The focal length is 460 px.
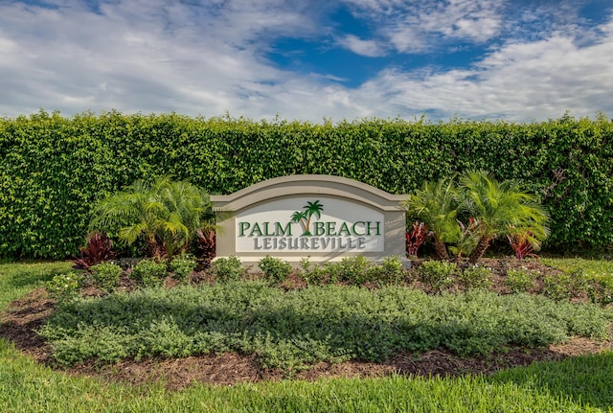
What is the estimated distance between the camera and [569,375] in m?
3.51

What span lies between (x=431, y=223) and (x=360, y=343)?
12.4ft

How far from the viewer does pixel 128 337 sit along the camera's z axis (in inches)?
166

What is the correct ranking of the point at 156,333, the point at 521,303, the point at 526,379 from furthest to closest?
1. the point at 521,303
2. the point at 156,333
3. the point at 526,379

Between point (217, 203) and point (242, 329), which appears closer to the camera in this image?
point (242, 329)

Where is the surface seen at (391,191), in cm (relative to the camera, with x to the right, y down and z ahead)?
(169, -31, 916)

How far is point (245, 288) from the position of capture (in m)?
5.62

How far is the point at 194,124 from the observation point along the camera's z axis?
365 inches

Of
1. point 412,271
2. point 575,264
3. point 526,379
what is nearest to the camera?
point 526,379

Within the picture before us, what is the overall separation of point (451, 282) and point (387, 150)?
374 centimetres

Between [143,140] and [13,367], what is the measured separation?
19.4 feet

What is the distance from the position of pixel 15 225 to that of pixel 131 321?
21.5 ft

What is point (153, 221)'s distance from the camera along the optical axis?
6.86 metres

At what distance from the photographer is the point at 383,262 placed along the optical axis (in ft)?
21.1

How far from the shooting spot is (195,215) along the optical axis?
23.9 ft

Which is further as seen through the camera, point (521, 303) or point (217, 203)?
point (217, 203)

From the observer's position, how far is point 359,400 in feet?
9.88

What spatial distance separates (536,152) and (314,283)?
577 centimetres

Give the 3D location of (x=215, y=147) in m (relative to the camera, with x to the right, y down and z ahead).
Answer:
(-1.81, -1.17, 9.07)

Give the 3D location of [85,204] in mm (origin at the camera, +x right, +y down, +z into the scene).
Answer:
(-4451, -39, 9250)

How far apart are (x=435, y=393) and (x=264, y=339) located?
5.33 ft

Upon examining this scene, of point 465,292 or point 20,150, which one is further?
point 20,150

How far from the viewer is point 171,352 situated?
13.1 feet
